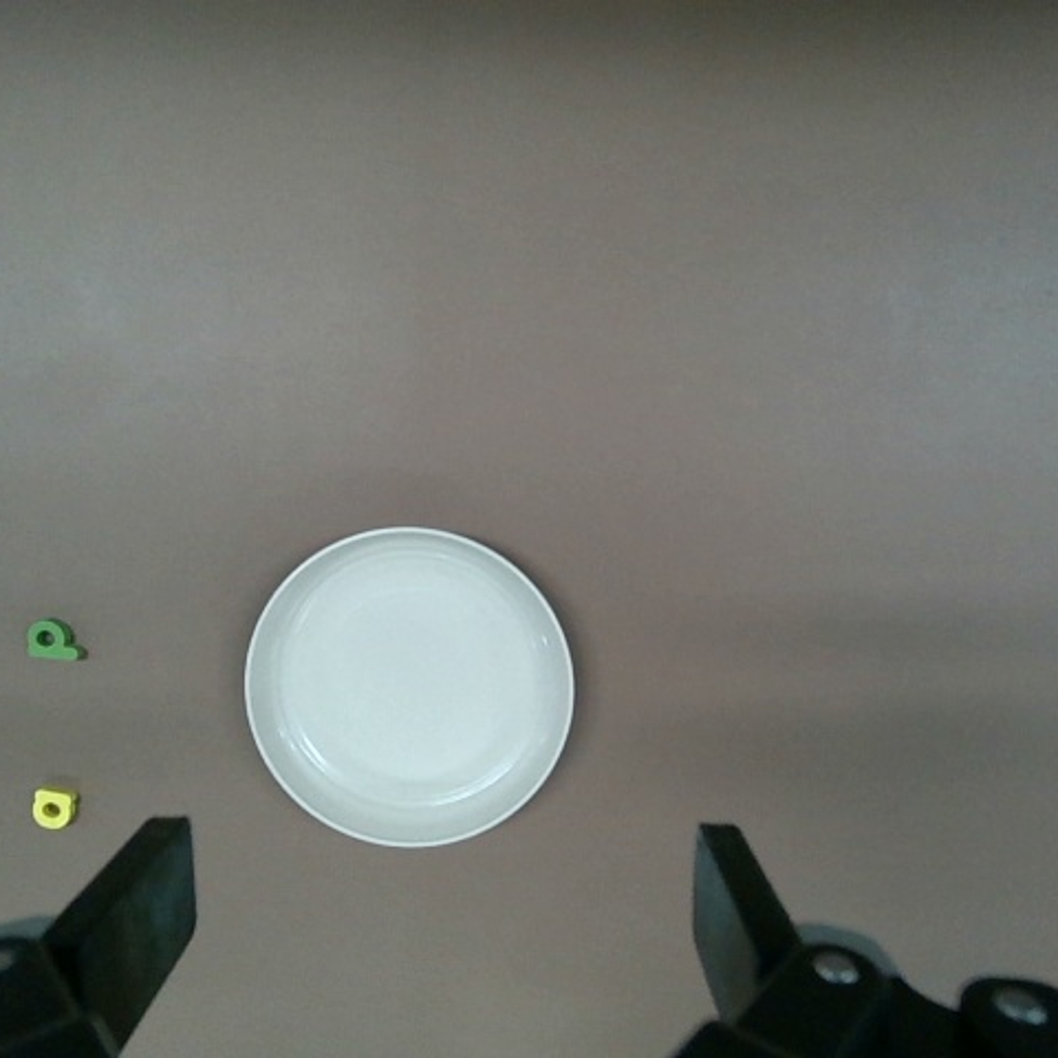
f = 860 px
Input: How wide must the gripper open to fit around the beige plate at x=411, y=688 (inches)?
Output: 7.9 in
